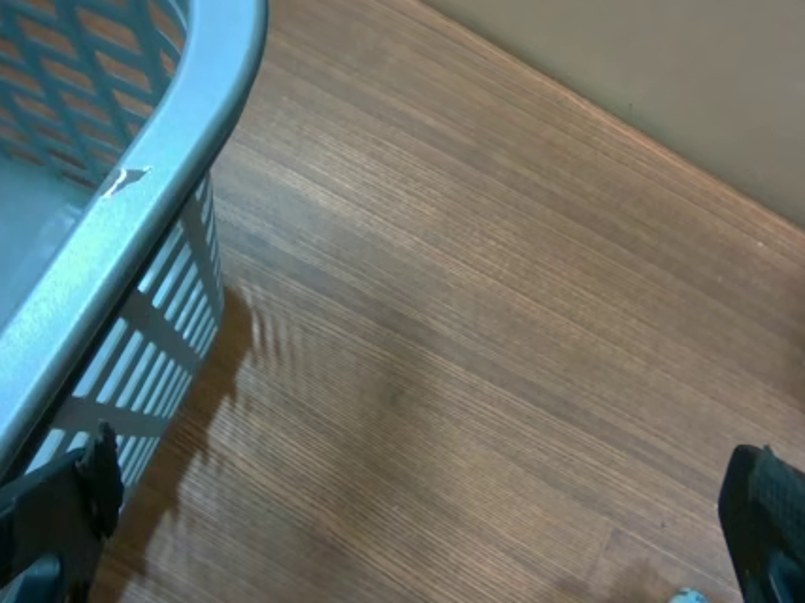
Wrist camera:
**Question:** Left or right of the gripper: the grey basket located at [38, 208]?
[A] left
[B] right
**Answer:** A

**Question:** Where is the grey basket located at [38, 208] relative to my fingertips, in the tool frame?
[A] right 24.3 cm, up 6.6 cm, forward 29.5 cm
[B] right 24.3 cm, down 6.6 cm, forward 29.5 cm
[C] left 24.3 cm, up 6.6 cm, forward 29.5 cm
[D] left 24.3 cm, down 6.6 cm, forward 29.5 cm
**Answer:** D

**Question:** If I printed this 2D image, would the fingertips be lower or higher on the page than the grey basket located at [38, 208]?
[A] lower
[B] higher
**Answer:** A

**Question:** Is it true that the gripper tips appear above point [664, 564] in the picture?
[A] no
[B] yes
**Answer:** B

